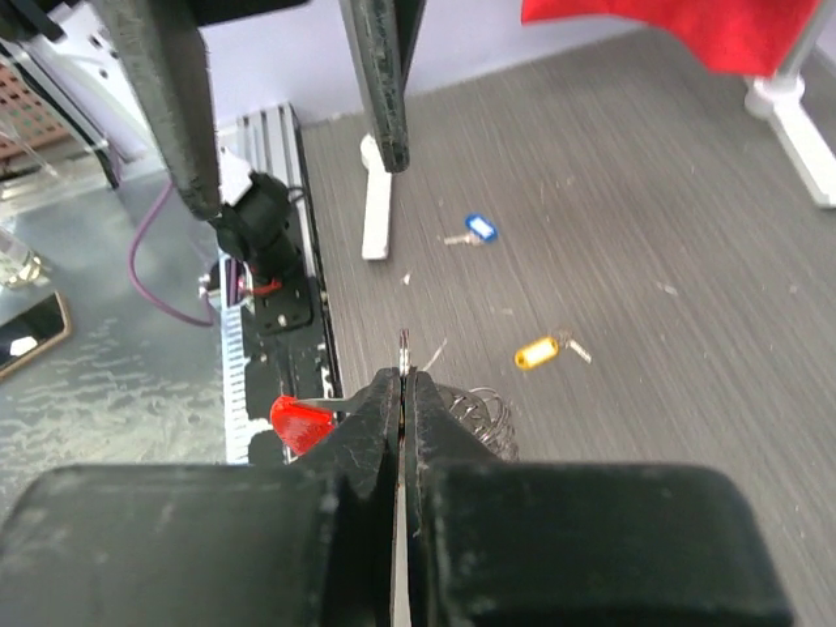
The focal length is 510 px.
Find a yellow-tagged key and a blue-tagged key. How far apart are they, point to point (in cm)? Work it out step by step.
Yellow-tagged key: pixel (532, 355), depth ≈ 54.2 cm
Blue-tagged key: pixel (477, 222), depth ≈ 63.6 cm
Offset in the image plane ≈ 16.5 cm
Depth offset = 63.6 - 54.2 = 9.4 cm
Straight-line distance = √(offset in the image plane² + depth offset²) = √(16.5² + 9.4²) = 19.0 cm
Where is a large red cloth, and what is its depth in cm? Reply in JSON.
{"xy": [736, 35], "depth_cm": 48.9}
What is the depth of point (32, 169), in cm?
86.2
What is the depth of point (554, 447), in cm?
50.0
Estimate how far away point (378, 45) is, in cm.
11.0
